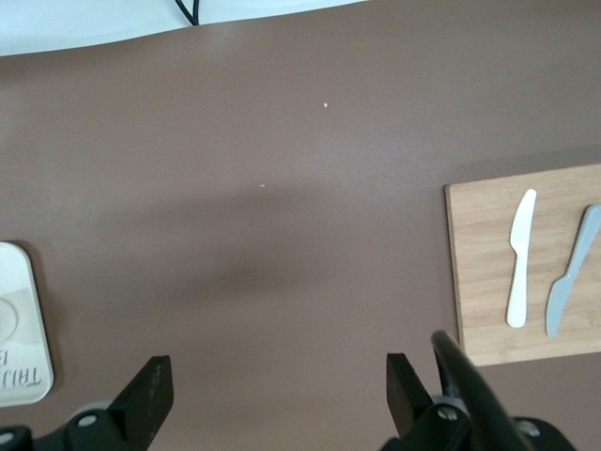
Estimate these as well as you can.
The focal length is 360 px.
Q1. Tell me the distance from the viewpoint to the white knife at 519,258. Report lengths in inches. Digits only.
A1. 17.6

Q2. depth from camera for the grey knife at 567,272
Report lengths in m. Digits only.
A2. 0.447

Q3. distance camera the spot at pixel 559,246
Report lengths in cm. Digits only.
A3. 44.6

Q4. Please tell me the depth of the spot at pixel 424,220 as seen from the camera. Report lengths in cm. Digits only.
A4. 46.0

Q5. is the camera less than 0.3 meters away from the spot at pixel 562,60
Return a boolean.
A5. False

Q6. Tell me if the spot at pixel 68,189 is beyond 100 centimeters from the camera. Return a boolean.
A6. False

